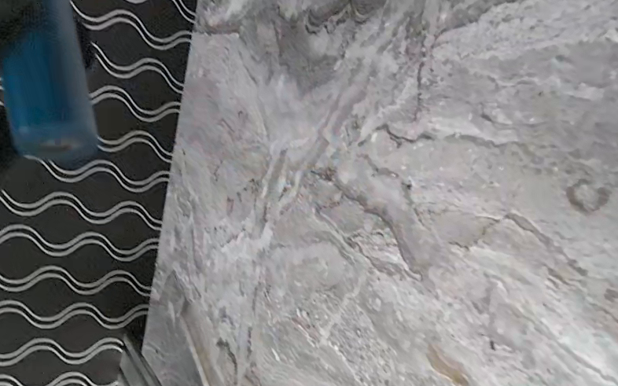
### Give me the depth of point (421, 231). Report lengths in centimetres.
26.2

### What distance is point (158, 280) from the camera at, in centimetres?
58.0

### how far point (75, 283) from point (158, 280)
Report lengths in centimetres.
11.3

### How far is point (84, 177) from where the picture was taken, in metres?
0.601

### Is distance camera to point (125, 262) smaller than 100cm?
yes

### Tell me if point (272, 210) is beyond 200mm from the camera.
yes

